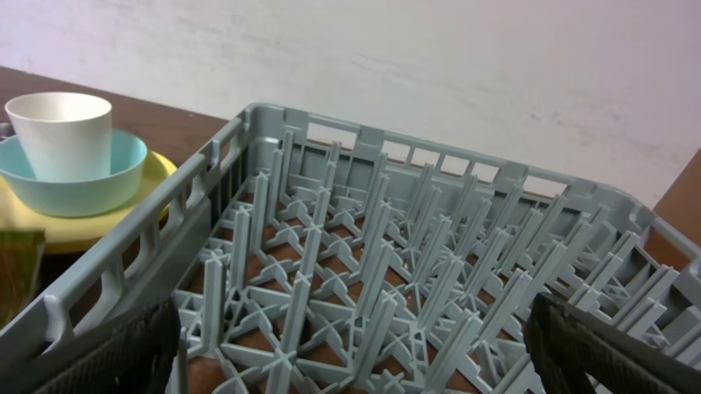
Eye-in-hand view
The round yellow plate near x=73, y=234, left of the hand or right of it?
Left.

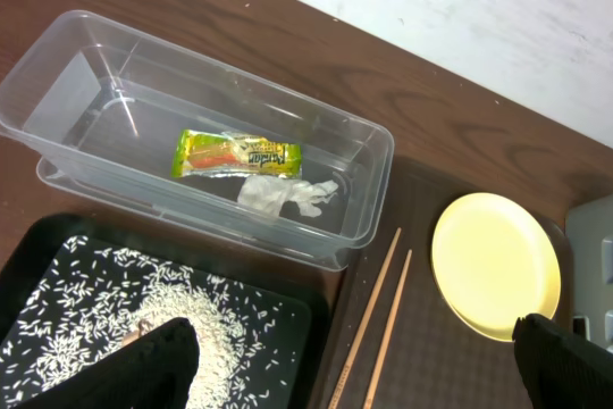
The snack wrapper near x=231, y=153, left of the hand or right of it?
Left.

